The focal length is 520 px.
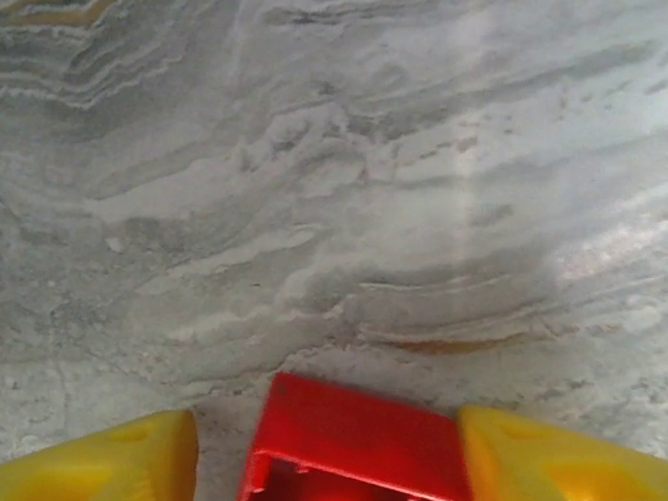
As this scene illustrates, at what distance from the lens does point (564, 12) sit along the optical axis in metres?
0.073

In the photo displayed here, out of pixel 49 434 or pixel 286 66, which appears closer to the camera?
pixel 286 66

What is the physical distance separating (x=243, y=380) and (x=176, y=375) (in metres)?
0.013

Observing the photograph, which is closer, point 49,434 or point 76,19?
point 76,19

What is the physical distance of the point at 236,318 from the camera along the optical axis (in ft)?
0.296

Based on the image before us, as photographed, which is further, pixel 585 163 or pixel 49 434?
pixel 49 434

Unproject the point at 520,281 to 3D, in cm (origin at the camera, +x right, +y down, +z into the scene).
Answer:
(3.0, 0.5, 8.5)

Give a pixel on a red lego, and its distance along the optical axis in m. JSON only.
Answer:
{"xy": [348, 472], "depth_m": 0.073}

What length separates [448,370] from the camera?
91 millimetres

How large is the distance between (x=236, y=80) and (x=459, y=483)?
69 mm

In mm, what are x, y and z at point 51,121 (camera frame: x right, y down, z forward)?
(-46, -21, 82)

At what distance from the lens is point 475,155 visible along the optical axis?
0.262 ft

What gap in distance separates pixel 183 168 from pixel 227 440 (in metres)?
0.052

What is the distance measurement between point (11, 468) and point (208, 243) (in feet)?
0.139

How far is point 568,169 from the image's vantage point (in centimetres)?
8.0

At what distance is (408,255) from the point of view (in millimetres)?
85

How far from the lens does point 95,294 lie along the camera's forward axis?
0.297ft

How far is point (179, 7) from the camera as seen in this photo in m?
0.075
